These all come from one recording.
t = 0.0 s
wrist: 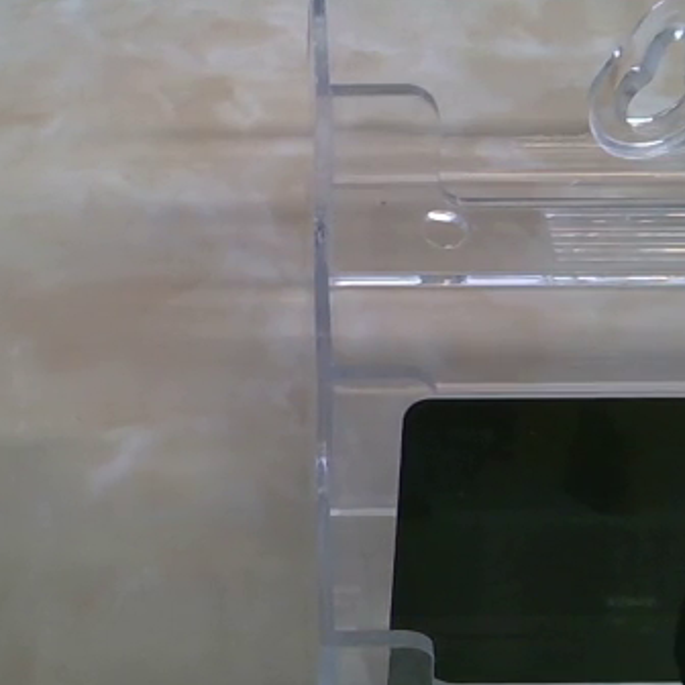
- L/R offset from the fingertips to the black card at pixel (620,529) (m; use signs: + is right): 0.044
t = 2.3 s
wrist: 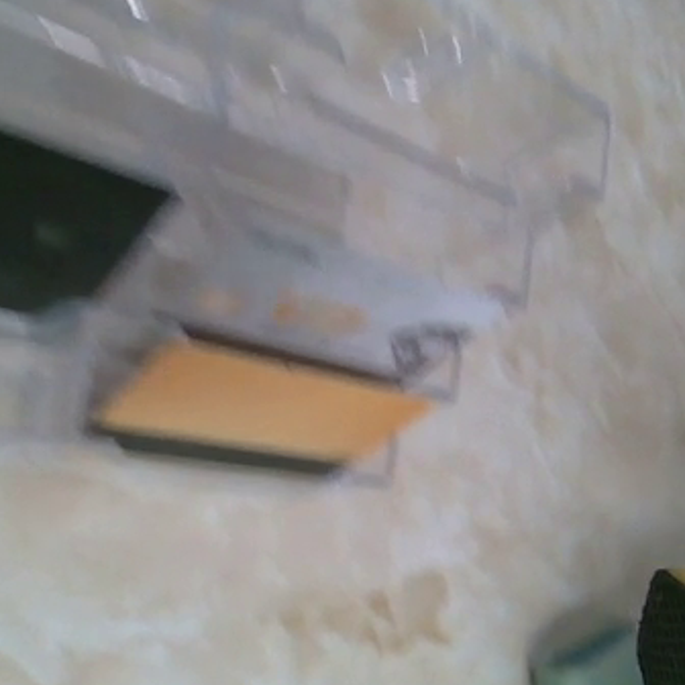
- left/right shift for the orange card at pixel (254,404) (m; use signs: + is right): -0.008
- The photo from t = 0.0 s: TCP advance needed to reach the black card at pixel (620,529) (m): 0.012
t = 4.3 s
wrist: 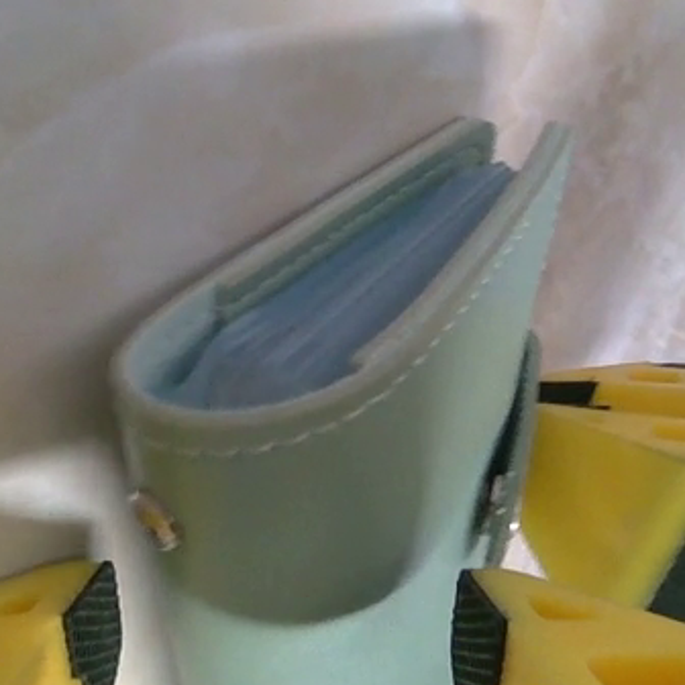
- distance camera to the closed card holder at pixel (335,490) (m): 0.081
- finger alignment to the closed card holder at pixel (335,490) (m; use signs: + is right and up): (0.005, 0.020)
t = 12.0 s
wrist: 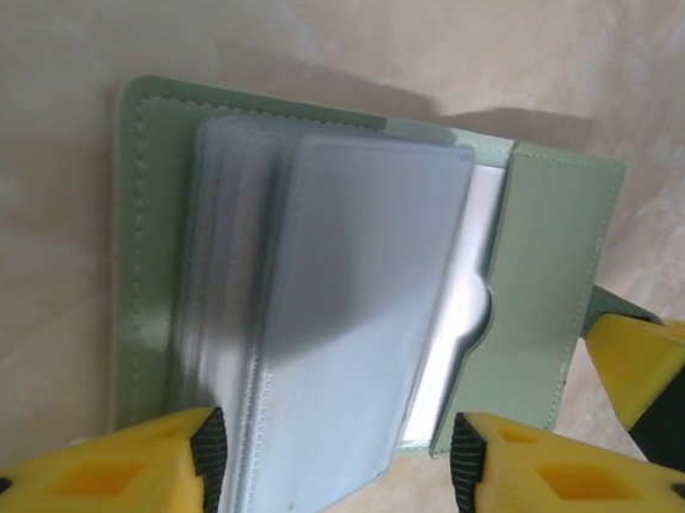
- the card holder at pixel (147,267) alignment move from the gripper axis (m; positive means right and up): (-0.035, 0.032)
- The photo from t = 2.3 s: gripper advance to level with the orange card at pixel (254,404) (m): 0.106
